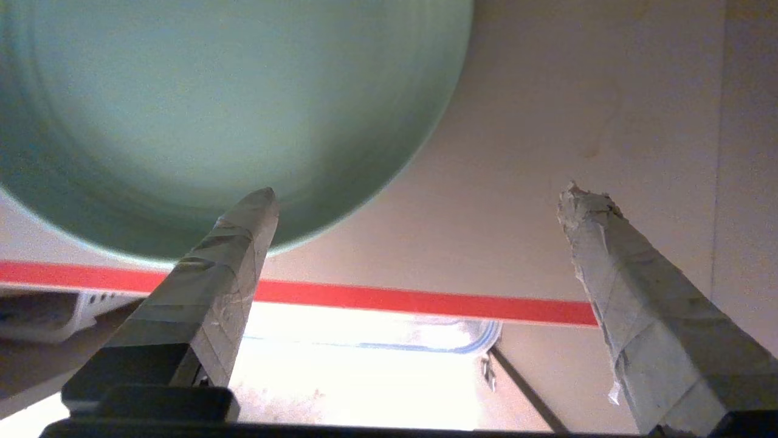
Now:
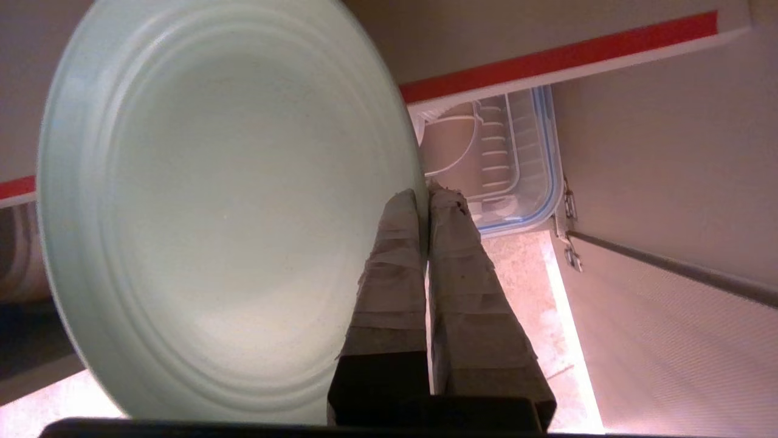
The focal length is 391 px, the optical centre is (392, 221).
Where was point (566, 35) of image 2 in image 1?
[557, 287]
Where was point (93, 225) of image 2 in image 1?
out of view
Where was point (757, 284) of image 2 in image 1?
out of view
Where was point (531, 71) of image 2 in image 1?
[519, 311]
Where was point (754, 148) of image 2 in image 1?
out of view
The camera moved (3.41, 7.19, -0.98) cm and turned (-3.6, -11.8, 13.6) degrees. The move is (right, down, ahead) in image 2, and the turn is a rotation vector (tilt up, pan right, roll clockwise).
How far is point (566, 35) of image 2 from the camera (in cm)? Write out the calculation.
In image 1: (557, 287)
Lens distortion: small
With the camera's turn undone = (557, 287) rotated by (3.6, 11.8, -13.6) degrees = (670, 213)
Disparity in y = 213 - 35 = 178 px
Pixels from centre = 213 - 221 = -8 px
Depth = (focal length · move down - pixels from centre · move ahead) / disparity = (391 · 7.19 - (-8) · (-0.98)) / 178 = (2811.29 - 7.84) / 178 = 2803.45 / 178 = 15.7 cm
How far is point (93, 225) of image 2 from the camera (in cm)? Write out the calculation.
In image 1: out of view, so can't triangulate
Depth by eye ≈ 19.4 cm
